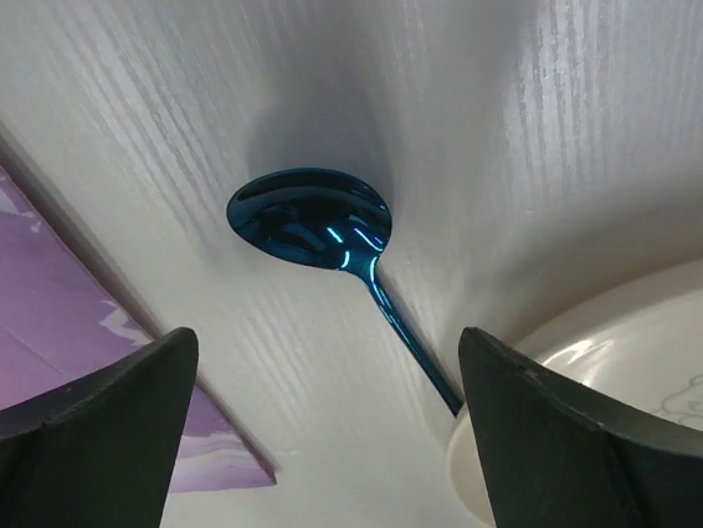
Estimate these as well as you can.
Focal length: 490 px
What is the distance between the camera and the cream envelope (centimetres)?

Cream envelope not found

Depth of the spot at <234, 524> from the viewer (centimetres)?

31.3 centimetres

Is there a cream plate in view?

Yes

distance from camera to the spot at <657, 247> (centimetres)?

14.6 centimetres

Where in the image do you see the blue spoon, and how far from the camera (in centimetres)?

<311, 216>, 13.3 centimetres

